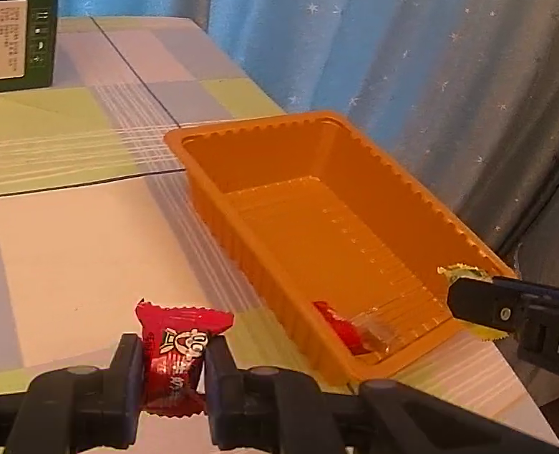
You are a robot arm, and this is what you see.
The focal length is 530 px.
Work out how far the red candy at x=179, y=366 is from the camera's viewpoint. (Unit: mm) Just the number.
133
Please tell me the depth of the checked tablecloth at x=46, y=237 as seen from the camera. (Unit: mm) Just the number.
403
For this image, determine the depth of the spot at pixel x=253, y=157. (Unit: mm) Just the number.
514
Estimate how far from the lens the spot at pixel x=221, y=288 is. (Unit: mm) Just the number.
424
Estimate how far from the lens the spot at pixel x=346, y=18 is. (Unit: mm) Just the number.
957
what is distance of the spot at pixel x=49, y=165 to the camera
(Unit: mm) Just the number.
464
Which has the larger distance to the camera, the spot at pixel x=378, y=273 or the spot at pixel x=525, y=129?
spot at pixel x=525, y=129
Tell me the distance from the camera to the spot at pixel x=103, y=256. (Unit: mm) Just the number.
410
